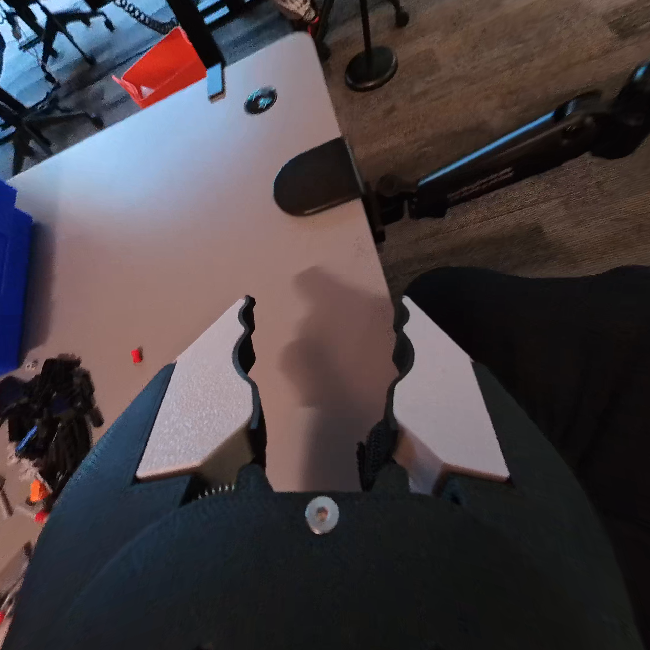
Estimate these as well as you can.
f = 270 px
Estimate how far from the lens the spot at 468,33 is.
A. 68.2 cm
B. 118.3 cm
B.

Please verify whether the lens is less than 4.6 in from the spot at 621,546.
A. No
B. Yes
A.

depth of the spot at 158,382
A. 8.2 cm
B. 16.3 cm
A.

